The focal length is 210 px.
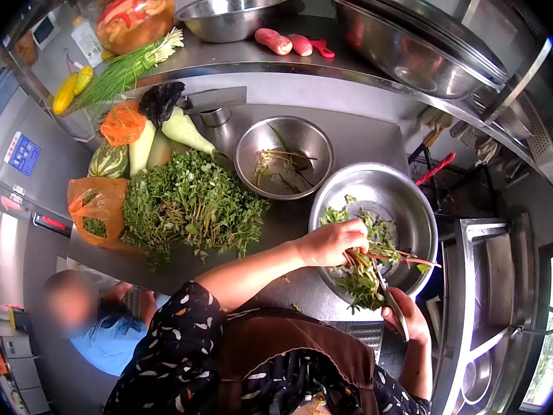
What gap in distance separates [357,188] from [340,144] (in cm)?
20.1

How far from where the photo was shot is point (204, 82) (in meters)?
0.698

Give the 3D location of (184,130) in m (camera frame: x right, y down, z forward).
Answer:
(-0.314, -0.270, 0.652)

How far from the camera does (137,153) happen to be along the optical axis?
633 millimetres

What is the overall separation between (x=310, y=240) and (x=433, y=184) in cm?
69.9

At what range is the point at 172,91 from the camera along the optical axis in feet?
1.950

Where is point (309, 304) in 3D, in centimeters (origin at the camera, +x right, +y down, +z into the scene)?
(9.3, 26.9, 54.6)

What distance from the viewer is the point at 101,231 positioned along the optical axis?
499 mm

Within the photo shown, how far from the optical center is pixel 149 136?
0.677 m

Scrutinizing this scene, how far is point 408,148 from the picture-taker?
0.852m

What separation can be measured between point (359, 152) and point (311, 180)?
23.7cm

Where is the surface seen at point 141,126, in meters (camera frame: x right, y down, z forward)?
(-0.501, -0.313, 0.635)

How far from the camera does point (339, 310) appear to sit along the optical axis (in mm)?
538

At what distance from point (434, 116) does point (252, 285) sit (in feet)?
2.596

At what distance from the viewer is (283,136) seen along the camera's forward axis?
25.97 inches

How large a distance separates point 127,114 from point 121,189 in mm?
331

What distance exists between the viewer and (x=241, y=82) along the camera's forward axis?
0.679m
